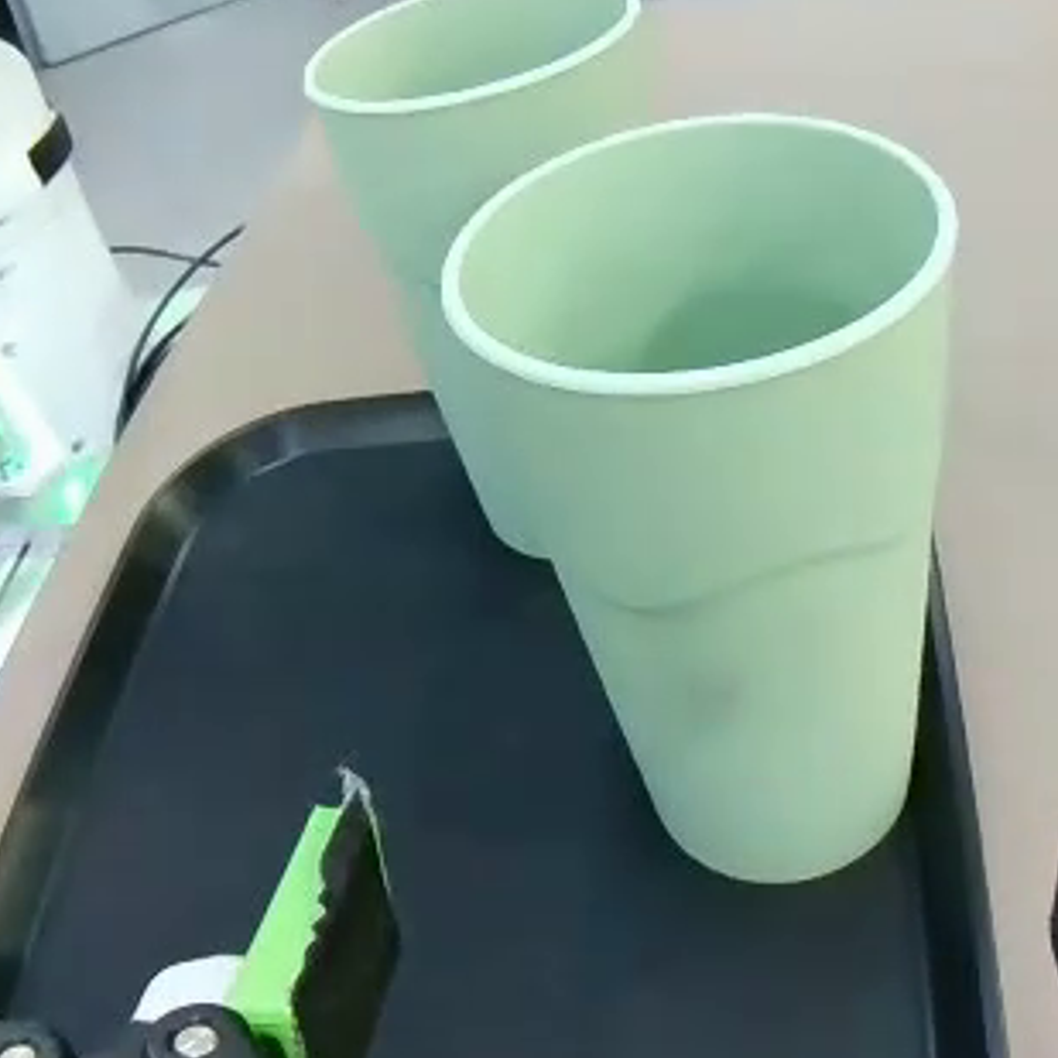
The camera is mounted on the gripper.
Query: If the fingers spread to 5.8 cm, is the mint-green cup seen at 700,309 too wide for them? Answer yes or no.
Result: Yes
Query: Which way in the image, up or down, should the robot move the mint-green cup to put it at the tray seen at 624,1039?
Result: down
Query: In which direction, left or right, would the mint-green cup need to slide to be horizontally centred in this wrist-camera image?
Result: left
